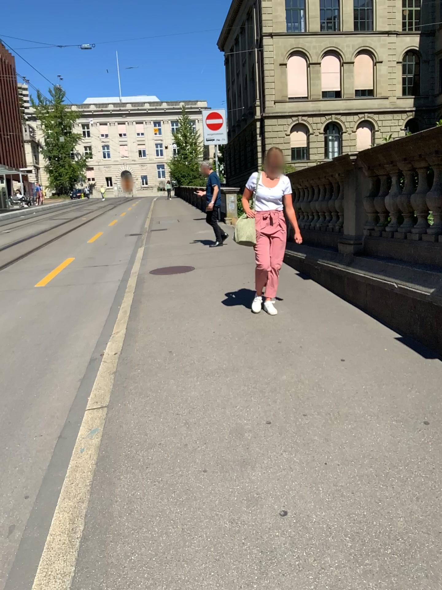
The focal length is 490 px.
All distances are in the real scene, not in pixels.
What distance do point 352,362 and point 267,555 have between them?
1974 mm

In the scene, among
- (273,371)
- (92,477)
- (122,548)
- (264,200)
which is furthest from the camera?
(264,200)

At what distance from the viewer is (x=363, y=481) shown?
7.27 feet

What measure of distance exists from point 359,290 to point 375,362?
144 centimetres

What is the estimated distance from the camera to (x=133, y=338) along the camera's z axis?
4492 millimetres

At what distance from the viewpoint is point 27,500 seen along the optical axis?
2430 mm

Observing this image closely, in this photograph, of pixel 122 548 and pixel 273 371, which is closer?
pixel 122 548

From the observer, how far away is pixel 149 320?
498cm

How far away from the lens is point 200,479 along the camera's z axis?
2332 mm

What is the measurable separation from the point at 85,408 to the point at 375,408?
183 centimetres

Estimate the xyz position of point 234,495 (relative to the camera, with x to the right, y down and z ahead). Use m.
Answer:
(0.06, 0.90, 2.19)

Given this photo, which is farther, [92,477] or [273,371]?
[273,371]

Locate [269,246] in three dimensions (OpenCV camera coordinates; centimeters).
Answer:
(47, -46, 487)

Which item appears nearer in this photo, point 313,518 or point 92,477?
point 313,518

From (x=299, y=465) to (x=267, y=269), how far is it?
9.12ft

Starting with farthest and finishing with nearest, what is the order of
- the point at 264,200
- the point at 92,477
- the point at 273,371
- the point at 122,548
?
1. the point at 264,200
2. the point at 273,371
3. the point at 92,477
4. the point at 122,548

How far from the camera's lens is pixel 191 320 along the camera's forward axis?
4.93 metres

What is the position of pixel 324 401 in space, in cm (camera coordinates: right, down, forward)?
(63, 66, 302)

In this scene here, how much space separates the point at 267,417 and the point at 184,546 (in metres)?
1.07

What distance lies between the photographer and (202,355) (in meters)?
3.99

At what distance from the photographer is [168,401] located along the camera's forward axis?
10.5 ft

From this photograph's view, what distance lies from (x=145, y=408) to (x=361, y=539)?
1627mm

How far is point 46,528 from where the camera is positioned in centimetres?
222
